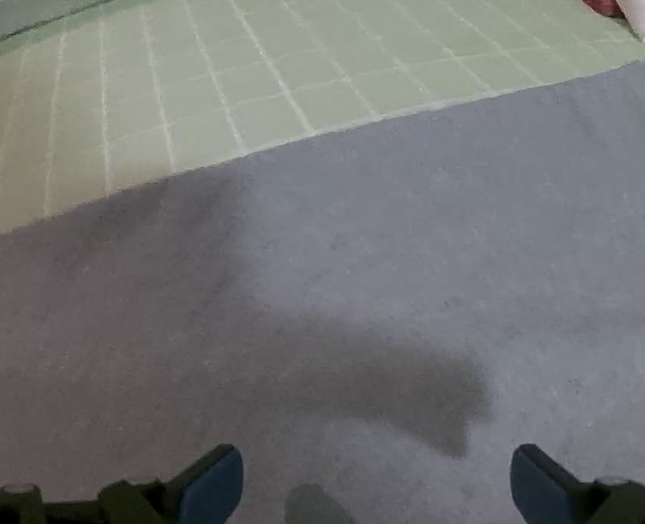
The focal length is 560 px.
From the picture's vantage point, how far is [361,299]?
0.22 m

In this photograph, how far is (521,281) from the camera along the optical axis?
0.728 feet

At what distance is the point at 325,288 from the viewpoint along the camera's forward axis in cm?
22.6

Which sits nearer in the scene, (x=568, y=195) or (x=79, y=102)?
(x=568, y=195)

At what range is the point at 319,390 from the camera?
0.20 meters

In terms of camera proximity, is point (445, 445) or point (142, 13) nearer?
point (445, 445)

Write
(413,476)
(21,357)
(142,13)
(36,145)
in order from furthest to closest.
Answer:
(142,13), (36,145), (21,357), (413,476)

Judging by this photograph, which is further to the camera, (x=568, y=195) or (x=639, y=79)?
(x=639, y=79)

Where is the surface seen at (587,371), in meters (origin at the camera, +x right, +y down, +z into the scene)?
(0.100, 0.040, 0.191)

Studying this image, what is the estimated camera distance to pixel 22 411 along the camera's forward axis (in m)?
0.19

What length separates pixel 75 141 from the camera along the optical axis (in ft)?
1.01

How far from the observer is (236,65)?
0.35 meters

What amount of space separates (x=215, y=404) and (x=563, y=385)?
0.420ft

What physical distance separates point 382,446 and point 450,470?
24mm

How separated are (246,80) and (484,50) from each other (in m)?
0.16

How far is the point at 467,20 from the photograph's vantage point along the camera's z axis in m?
0.39

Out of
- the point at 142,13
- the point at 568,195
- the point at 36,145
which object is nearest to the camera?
the point at 568,195

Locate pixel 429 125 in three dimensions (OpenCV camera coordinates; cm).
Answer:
(5.7, -7.5, 29.5)

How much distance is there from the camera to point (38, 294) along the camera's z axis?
0.23 m

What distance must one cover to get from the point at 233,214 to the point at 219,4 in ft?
0.88

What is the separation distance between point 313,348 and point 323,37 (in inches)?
9.89

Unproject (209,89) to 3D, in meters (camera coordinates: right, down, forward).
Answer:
(-0.072, -0.108, 0.332)

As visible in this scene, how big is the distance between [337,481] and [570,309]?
4.58 inches
